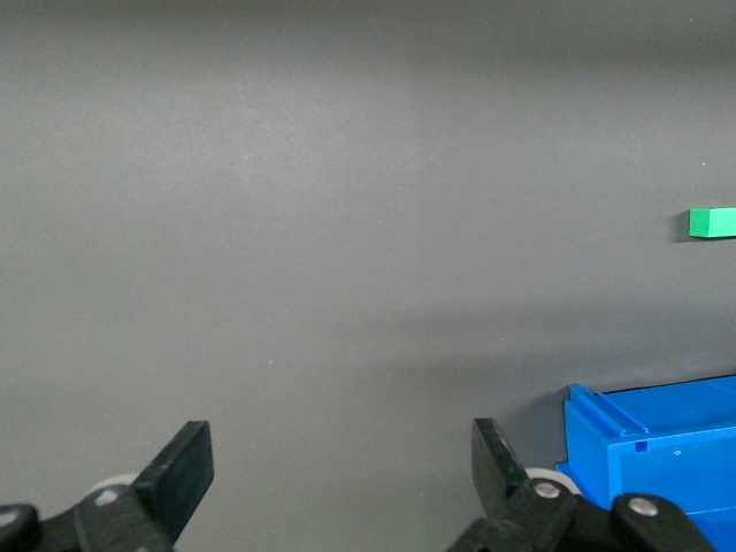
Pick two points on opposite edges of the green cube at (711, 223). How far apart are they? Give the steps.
Real size ~ 3.8 cm
Edge pixels: (711, 208), (711, 238)
Size in pixels = 238 - 208 = 30 px
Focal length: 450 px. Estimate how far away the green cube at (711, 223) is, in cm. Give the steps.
Distance from the camera = focal length * real size / size in pixels = 450 * 3.8 / 30 = 57.0 cm
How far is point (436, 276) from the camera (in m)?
0.581
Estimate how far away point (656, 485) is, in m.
0.626
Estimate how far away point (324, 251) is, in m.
0.574
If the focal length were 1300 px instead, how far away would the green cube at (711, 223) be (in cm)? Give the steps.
Distance from the camera = focal length * real size / size in pixels = 1300 * 3.8 / 30 = 164.7 cm
